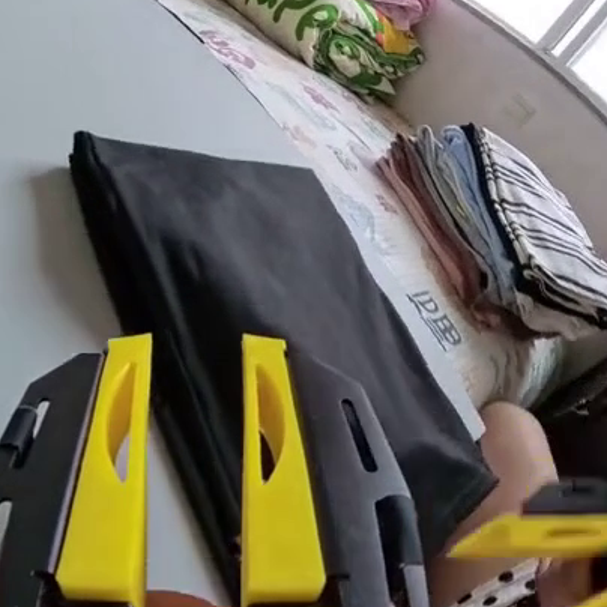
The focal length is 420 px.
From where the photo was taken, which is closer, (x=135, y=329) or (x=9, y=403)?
(x=9, y=403)

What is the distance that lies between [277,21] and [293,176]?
1183mm

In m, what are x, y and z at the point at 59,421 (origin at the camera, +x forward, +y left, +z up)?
(0.078, 0.052, -0.025)

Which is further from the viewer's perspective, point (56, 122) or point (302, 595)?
point (56, 122)

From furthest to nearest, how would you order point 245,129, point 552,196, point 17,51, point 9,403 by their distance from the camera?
point 552,196 → point 245,129 → point 17,51 → point 9,403

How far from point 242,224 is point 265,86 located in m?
0.603

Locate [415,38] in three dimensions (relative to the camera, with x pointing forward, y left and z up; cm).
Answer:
(156.1, -51.0, 107.2)

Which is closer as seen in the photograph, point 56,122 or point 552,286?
point 56,122

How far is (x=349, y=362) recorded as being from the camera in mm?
323

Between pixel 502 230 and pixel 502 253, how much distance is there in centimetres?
3.9

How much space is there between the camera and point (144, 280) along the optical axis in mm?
240

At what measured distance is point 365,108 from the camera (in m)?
1.420

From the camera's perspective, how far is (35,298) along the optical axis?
0.212 meters

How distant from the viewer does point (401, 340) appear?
0.412 meters

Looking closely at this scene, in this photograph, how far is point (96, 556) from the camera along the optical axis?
0.056 meters

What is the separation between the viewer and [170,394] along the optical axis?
226 mm

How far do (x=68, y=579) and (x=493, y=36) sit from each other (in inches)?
75.07

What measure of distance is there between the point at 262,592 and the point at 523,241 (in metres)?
0.698

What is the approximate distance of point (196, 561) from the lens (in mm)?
185

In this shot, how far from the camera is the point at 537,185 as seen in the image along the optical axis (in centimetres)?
81.6

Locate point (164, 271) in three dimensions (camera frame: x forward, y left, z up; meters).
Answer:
(0.248, 0.084, 0.021)

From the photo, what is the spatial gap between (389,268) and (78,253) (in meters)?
0.427

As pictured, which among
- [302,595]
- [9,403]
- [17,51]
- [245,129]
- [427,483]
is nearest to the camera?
[302,595]
